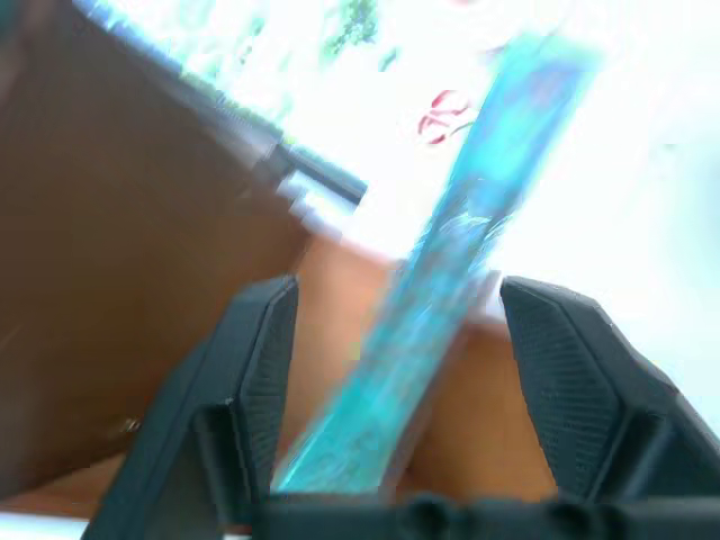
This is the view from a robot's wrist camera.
**Please compare pixel <671, 405> and pixel <621, 237> and say which is nearer to the camera.**
Pixel <671, 405>.

**Let me know the depth of pixel <214, 431>.**
61 mm.

**Let me check the distance from pixel <671, 405> to pixel <240, 498>.**
64 mm.

**Estimate, in the real 3D scene, the distance from pixel <254, 186> to pixel <621, 237>.**
255 mm.

